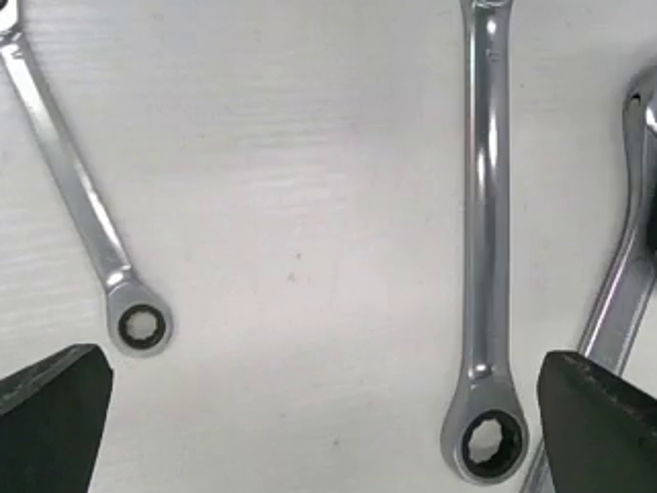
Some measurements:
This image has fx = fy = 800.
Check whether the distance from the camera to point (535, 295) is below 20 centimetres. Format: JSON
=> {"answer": false}
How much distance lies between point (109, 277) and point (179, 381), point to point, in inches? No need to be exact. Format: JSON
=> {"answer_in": 2}
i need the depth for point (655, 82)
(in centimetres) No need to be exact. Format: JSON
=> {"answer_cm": 34}
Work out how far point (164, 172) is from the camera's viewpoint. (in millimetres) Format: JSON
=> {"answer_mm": 283}
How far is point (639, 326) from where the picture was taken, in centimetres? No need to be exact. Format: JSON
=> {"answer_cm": 35}
